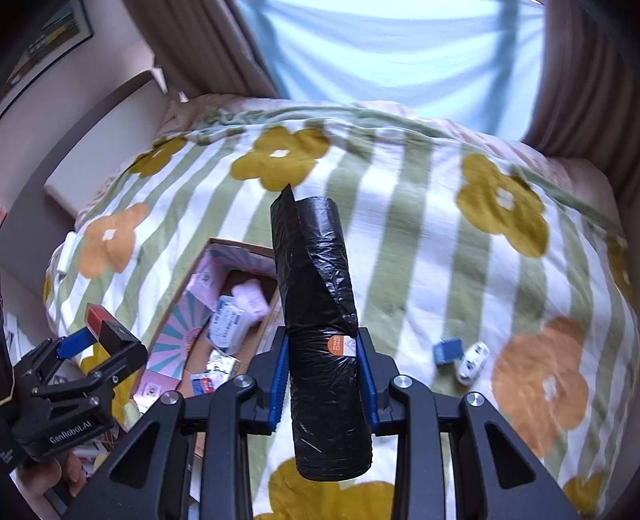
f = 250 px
Q1. distance camera the striped flower blanket at pixel (401,223)
(a) 0.44 m
(b) 0.31 m
A1. (a) 0.44 m

Q2. Depth estimate for the small blue cube at pixel (449,351), please.
(a) 0.32 m
(b) 0.16 m
(c) 0.11 m
(d) 0.23 m
A2. (a) 0.32 m

Q3. Please report the distance between the lens and the point at (467,215).
(a) 0.82 m
(b) 0.40 m
A3. (b) 0.40 m

Q4. Give me the direct distance from the point at (162,96) to the striped flower blanket at pixel (401,223).
(a) 0.65 m
(b) 2.01 m
(c) 1.15 m
(d) 0.37 m
A4. (c) 1.15 m

Q5. How far is the point at (327,395) from where the picture was taken?
(a) 0.15 m
(b) 0.09 m
(c) 0.06 m
(d) 0.04 m
A5. (b) 0.09 m

Q6. the depth at the point at (492,179)?
(a) 0.43 m
(b) 0.87 m
A6. (a) 0.43 m

Q7. checking depth order, the point at (265,81) or the point at (303,344) nearer the camera?
(a) the point at (303,344)
(b) the point at (265,81)
A7. (a) the point at (303,344)

Q8. Distance of the point at (162,96) from camera < 1.3 m?
(a) Yes
(b) No
A8. (a) Yes

